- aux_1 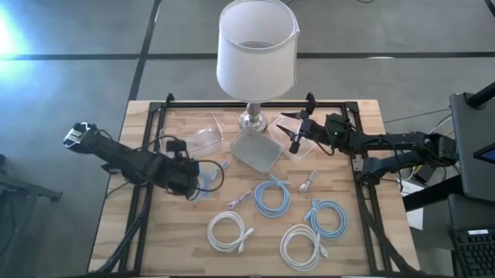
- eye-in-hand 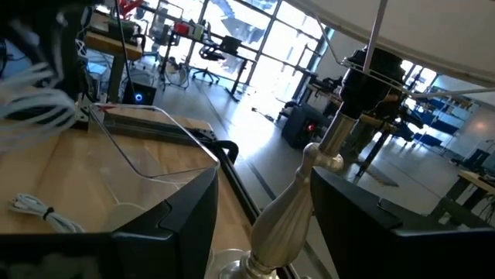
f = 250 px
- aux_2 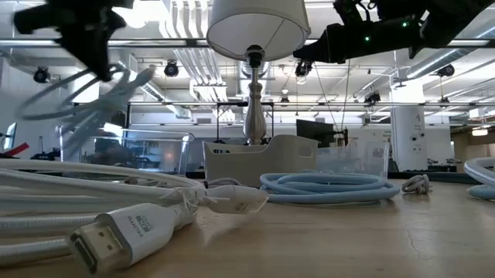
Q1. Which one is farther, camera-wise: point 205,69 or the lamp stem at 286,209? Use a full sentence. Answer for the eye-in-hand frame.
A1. Ranking point 205,69 and the lamp stem at 286,209 by depth, the farther comes out as point 205,69.

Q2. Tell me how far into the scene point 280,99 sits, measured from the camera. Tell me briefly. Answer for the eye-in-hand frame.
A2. Along the camera's viewing axis, point 280,99 is 5.04 m out.

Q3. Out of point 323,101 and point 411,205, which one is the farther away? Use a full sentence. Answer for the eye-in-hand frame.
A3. Comparing how far point 323,101 and point 411,205 are from the camera, the farther is point 323,101.

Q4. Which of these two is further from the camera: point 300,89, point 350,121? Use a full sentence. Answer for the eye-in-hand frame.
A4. Seen from the camera, of point 300,89 and point 350,121 the further one is point 300,89.

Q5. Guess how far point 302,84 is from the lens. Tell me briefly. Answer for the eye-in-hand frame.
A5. The range from the camera to point 302,84 is 4.83 m.

